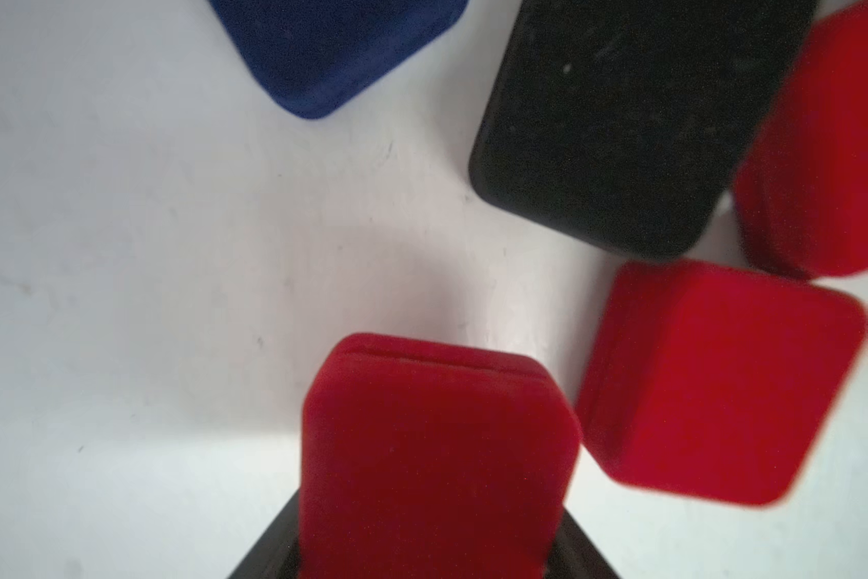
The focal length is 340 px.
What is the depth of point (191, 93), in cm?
9.3
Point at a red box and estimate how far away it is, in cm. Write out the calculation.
Location: (726, 351)
Edges: (689, 494), (745, 271)
Size in pixels = √((745 - 689)² + (494 - 271)²) = 230 px
Real size ≈ 5.9 cm
Distance from the camera = focal length · real size / size in pixels = 340 · 5.9 / 230 = 8.7 cm
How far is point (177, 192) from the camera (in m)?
0.100
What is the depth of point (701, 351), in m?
0.088
